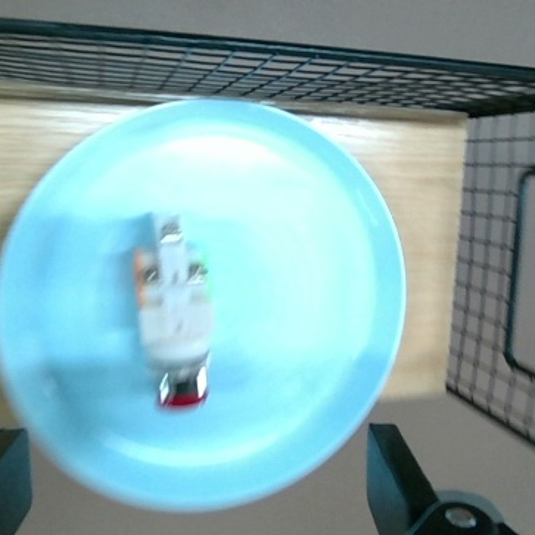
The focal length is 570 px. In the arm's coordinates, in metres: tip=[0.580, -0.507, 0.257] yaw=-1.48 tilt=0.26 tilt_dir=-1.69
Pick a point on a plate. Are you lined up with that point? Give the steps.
Plate: at (289, 223)
Spot straight below the gripper: (169, 355)
Gap right in the image ≈ 0.064 m
Gap up in the image ≈ 0.045 m
Image right, in the arm's axes = (cos(yaw), sin(yaw)) = (cos(-1.48), sin(-1.48)) = (0.091, -0.996)
Image up, in the arm's axes = (-sin(yaw), cos(yaw)) = (0.996, 0.091)
Move = gap right × image right + gap up × image up = 0.064 × (0.091, -0.996) + 0.045 × (0.996, 0.091) = (0.051, -0.060) m
Goal = tip + move = (0.580, -0.507) + (0.051, -0.060) = (0.631, -0.567) m
Distance to move = √(0.051² + (-0.060)²) = 0.079 m
Lined up (within 0.02 m)? 0.079 ≥ 0.02, so no
